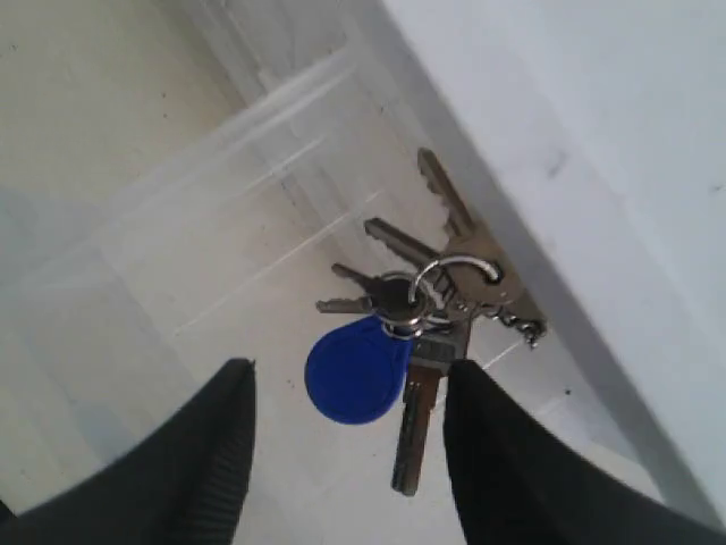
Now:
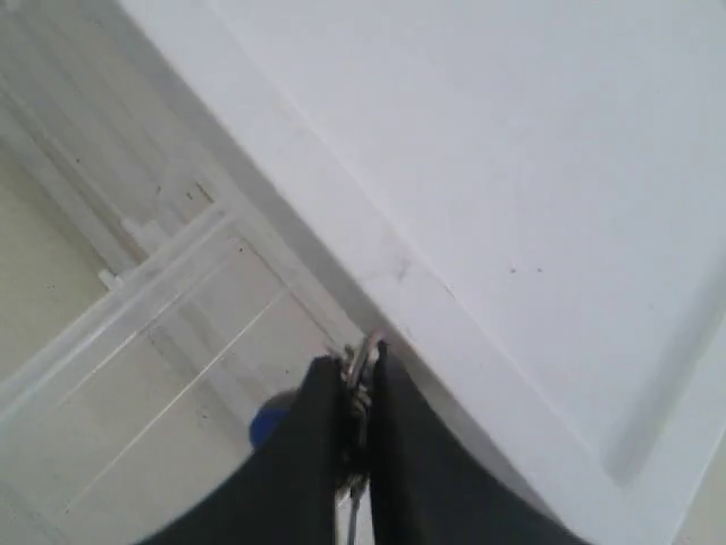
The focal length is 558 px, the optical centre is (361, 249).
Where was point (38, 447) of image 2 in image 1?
[216, 288]
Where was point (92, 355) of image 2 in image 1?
[263, 210]
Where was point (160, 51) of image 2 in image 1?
out of view
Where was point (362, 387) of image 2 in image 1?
on the gripper
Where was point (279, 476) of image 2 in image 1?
on the gripper
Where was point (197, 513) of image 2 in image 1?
on the gripper
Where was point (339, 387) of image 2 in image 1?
on the gripper
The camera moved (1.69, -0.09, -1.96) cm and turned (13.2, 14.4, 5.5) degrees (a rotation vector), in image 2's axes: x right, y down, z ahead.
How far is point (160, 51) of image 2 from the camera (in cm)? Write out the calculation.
Match in image 1: out of view, so can't triangulate
Depth ≈ 13.7 cm
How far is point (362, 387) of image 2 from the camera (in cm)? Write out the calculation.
Match in image 1: it moves with the camera, so can't triangulate
Depth ≈ 10.4 cm
